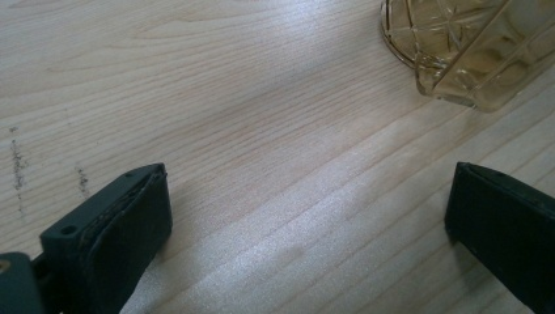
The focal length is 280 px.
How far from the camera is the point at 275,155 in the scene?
11.2 cm

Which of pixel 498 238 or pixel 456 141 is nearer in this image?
pixel 498 238

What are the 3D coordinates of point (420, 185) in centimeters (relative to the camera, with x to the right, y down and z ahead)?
(5.6, 1.1, 10.9)

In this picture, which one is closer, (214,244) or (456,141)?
(214,244)

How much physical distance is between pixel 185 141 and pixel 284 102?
0.044 meters

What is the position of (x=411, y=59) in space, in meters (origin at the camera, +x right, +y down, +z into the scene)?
(0.064, -0.046, 0.133)

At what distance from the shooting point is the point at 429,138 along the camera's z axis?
0.118 meters

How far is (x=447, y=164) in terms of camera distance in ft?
0.371

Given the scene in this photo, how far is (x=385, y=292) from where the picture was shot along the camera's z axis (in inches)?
3.65

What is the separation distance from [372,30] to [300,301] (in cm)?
12.9

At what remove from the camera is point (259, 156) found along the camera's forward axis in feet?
0.365

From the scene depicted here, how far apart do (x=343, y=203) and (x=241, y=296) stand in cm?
4.7

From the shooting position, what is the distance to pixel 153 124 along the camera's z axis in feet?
0.378

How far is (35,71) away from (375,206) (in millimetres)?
157

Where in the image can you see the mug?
(458,52)

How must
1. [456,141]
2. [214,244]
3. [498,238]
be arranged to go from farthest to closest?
[456,141]
[214,244]
[498,238]

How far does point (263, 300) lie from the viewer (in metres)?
0.091

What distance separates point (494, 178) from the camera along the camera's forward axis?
0.075 m
